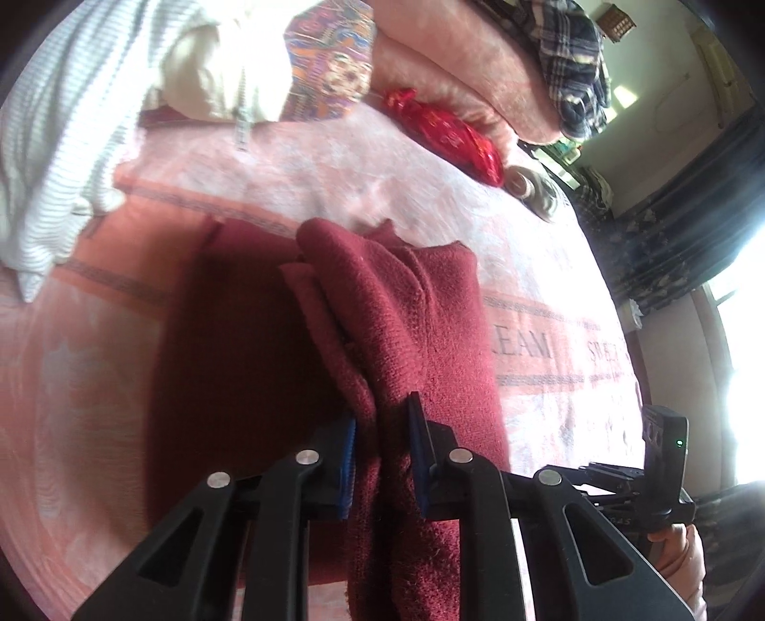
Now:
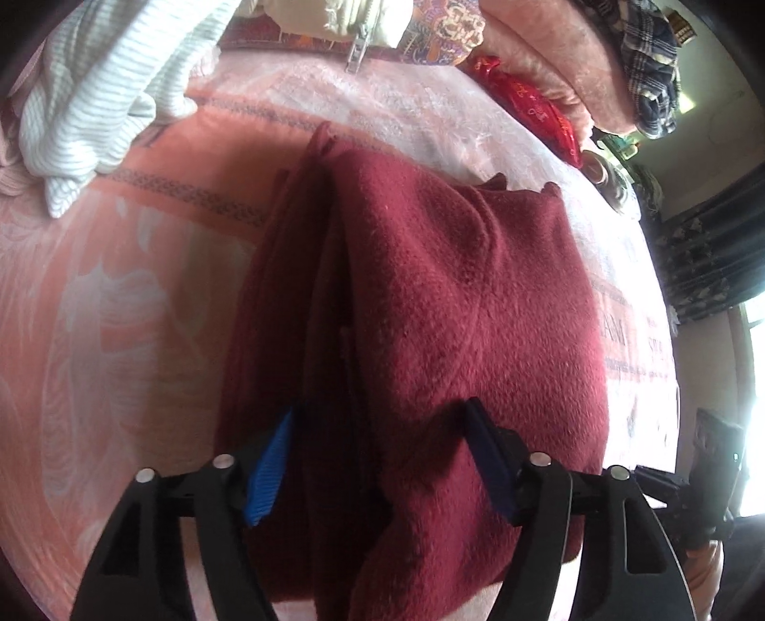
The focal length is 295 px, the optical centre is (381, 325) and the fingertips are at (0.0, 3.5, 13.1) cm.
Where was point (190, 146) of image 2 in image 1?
[120, 238]
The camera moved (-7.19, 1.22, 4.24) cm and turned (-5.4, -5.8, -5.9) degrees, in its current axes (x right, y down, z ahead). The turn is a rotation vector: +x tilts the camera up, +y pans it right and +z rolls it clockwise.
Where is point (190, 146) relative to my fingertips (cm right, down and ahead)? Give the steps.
In image 1: (120, 238)
Lens distortion: too large to triangulate
Depth by eye: about 15.9 cm
Right of the camera: about -14.6 cm
Down from the camera: about -13.7 cm
From the fingertips = (right, down, depth) - fingertips = (-14.6, -13.7, 15.9) - (0.0, 3.5, 13.1) = (-14.6, -17.2, 2.8) cm
Between the fingers? no
